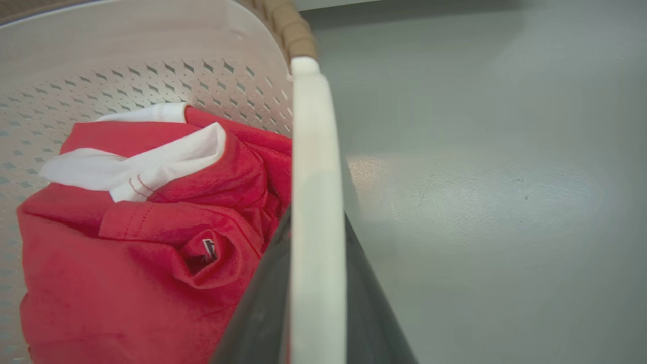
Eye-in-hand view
### Depth reading at the spot at pixel column 522, row 46? Report lengths in mm. Number only.
205

### How far away does the spot at pixel column 458, row 72 sit from the point where this was shot? Report lengths in mm. Number only.
213

### How far is the spot at pixel column 438, row 61 from me, looking through this camera? Report lengths in mm. Number only.
216

